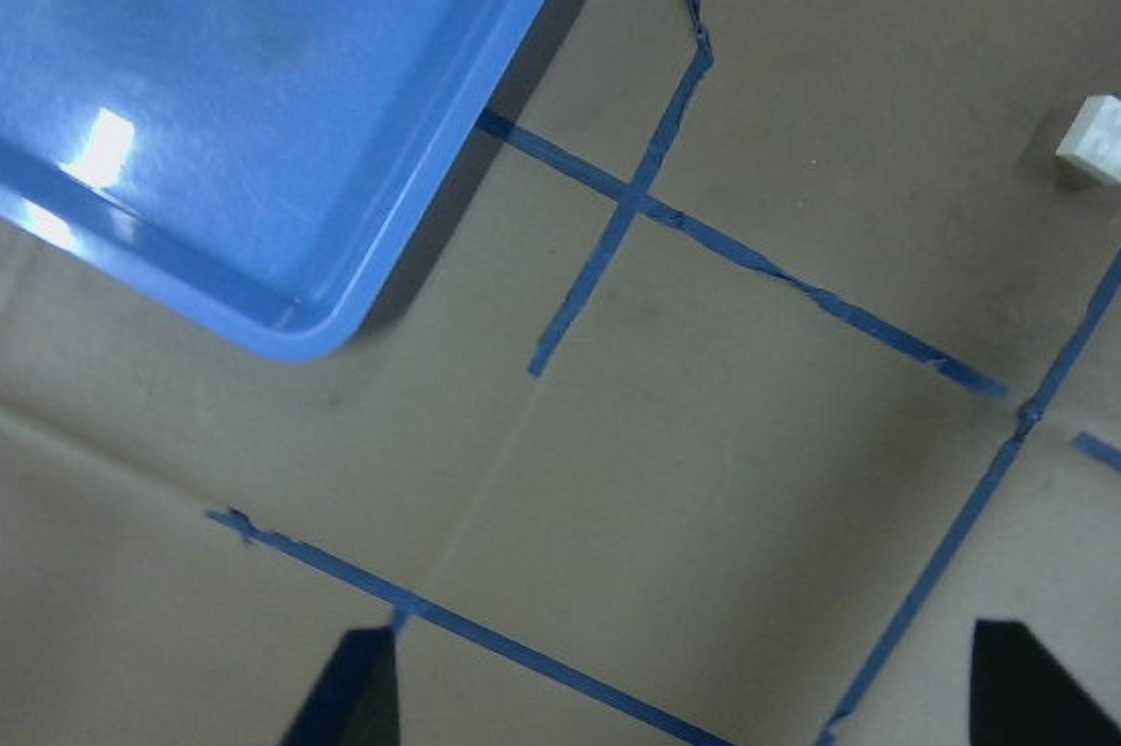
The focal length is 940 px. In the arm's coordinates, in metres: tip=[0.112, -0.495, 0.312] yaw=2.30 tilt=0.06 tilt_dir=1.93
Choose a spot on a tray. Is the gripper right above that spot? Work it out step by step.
Tray: pixel (241, 31)
Going straight down, the gripper lands at: (599, 349)
Offset right in the image ≈ -0.167 m
Offset up in the image ≈ 0.156 m
Image right, in the arm's axes = (cos(yaw), sin(yaw)) = (cos(2.30), sin(2.30)) = (-0.666, 0.746)
Image up, in the arm's axes = (-sin(yaw), cos(yaw)) = (-0.746, -0.666)
Move = offset right · image right + offset up · image up = -0.167 · (-0.666, 0.746) + 0.156 · (-0.746, -0.666) = (-0.005, -0.228) m
New position = tip + move = (0.112, -0.495) + (-0.005, -0.228) = (0.107, -0.723) m
Distance to move = √((-0.005)² + (-0.228)²) = 0.228 m
Lined up (within 0.02 m)? 0.228 ≥ 0.02, so no
